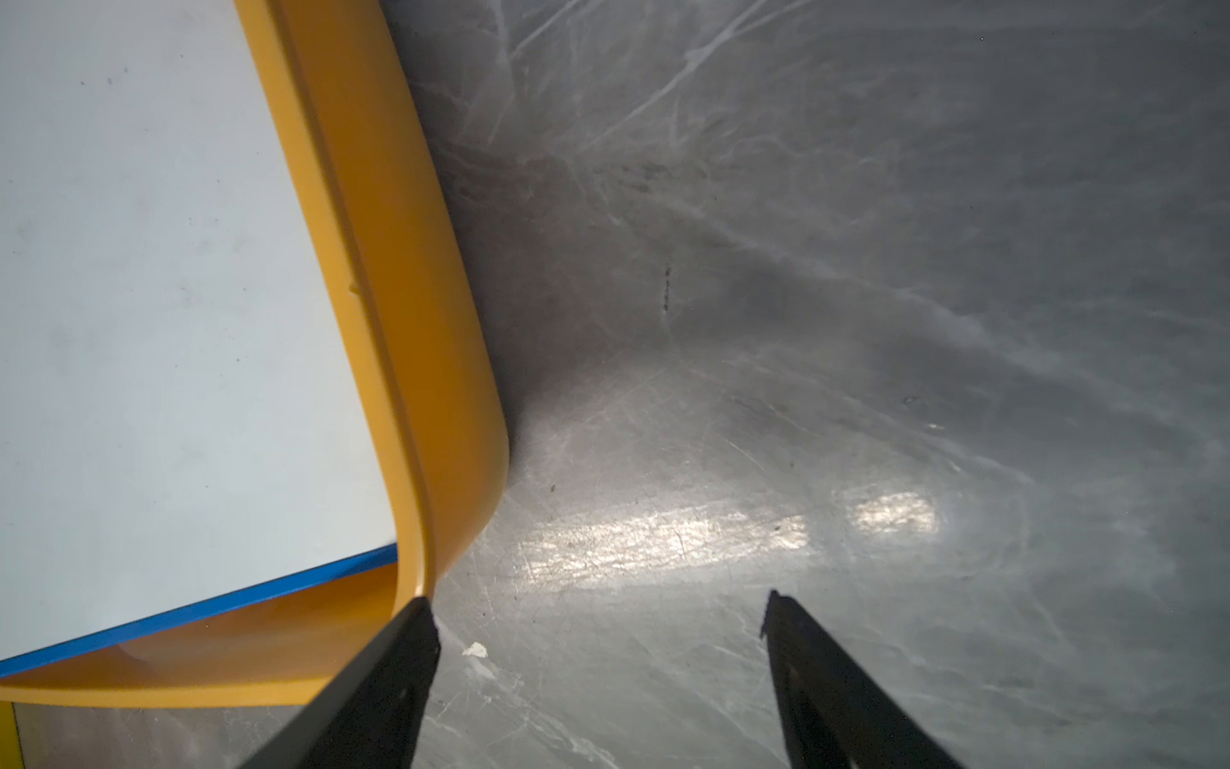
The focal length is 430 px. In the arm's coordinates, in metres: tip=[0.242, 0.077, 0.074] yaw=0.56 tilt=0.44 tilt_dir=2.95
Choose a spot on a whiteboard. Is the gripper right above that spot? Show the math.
Whiteboard: pixel (189, 471)
Where the gripper would land: (665, 495)
Offset right in the picture ≈ -0.174 m
Offset up in the picture ≈ 0.003 m
Picture right, in the arm's axes = (cos(yaw), sin(yaw)) = (cos(0.56), sin(0.56)) = (0.847, 0.531)
Picture up, in the arm's axes = (-sin(yaw), cos(yaw)) = (-0.531, 0.847)
Move = offset right × picture right + offset up × picture up = -0.174 × (0.847, 0.531) + 0.003 × (-0.531, 0.847) = (-0.149, -0.090) m
Target = tip + move = (0.242, 0.077) + (-0.149, -0.090) = (0.093, -0.013) m
Length of the move = √((-0.149)² + (-0.090)²) = 0.174 m
Lined up (within 0.02 m)? 0.174 ≥ 0.02, so no
